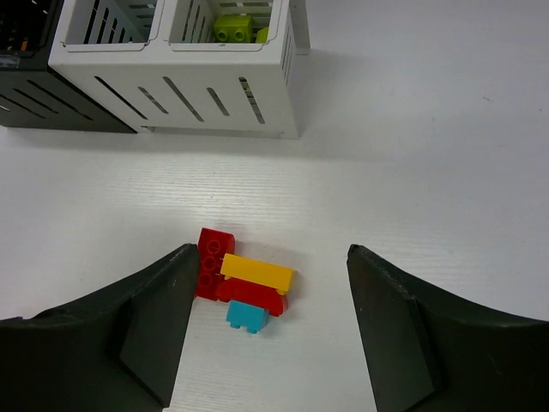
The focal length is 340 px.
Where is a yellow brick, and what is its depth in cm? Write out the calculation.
Pixel: (263, 274)
Edges: (222, 265), (291, 282)
Size in pixels = sqrt((291 - 222)^2 + (282 - 265)^2) = 71 px
Physical size ≈ 6.3 cm
Distance from the camera = focal length * physical size / size in pixels = 340 * 6.3 / 71 = 30.2 cm
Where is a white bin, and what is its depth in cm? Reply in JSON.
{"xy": [143, 57], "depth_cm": 24.6}
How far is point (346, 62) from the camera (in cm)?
35.8
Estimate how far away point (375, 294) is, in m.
0.108
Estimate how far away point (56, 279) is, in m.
0.367
